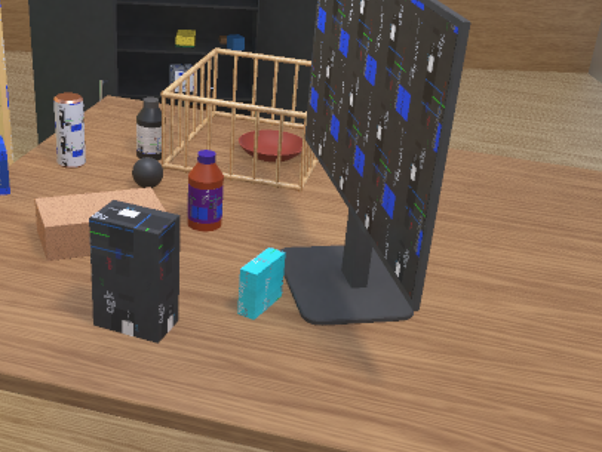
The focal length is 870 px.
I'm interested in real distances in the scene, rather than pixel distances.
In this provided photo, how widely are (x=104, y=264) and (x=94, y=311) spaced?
8.1 centimetres

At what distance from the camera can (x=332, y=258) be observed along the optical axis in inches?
54.62

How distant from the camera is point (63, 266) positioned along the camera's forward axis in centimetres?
131.5

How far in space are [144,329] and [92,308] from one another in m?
0.080

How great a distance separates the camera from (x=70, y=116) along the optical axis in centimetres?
159.0

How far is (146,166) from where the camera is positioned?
155.4cm

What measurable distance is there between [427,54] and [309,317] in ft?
1.403

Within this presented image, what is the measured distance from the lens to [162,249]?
1.100 meters

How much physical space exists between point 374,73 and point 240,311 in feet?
1.242

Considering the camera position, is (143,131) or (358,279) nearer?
(358,279)

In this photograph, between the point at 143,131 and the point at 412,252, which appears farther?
the point at 143,131

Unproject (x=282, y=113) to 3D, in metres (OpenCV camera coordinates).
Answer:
(-0.033, -0.202, 1.566)

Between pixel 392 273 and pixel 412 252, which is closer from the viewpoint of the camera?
pixel 412 252

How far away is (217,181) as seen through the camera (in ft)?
4.668

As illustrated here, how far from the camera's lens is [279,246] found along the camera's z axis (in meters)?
1.429

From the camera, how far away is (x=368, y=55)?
3.838 ft

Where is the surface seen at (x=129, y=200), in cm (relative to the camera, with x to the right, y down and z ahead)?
(-27.8, -4.1, 140.0)
